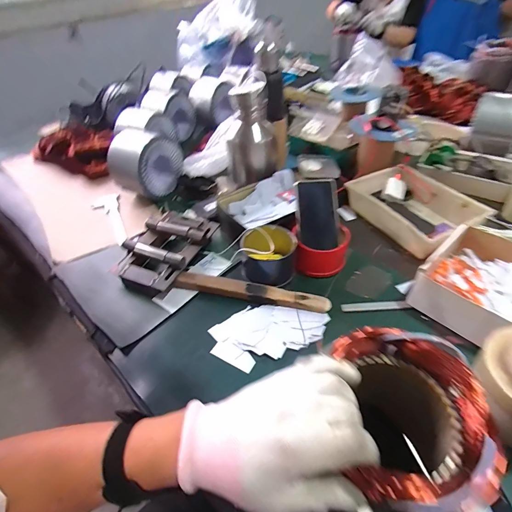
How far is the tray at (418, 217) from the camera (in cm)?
67.5
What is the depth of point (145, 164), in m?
0.706
